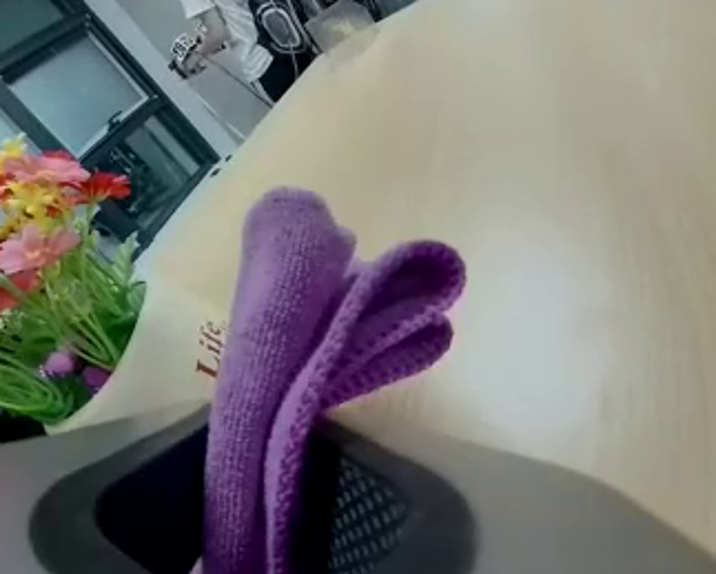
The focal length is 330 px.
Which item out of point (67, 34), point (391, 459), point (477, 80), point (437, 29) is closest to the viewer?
point (391, 459)

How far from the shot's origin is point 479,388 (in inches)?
6.25

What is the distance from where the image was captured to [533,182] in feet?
0.701

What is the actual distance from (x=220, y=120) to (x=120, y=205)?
0.973 metres

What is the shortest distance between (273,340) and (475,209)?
7.68 inches

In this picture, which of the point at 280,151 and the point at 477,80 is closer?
the point at 477,80

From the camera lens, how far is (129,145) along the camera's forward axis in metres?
1.905

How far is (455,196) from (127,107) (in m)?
2.658

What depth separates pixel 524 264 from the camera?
18.5cm

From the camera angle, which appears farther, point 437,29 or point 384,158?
point 437,29

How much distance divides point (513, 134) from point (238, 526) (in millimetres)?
294

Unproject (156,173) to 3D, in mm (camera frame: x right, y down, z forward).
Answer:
(-1504, -846, 2127)

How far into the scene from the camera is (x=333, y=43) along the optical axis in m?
0.595

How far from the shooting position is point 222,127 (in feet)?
7.167

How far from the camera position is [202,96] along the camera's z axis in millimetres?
1951

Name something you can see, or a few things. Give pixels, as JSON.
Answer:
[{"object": "cloth", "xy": [304, 322]}]

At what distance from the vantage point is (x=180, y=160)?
2.317m

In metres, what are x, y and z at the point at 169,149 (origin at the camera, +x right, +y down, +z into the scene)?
(-1.458, -1.083, 2.213)
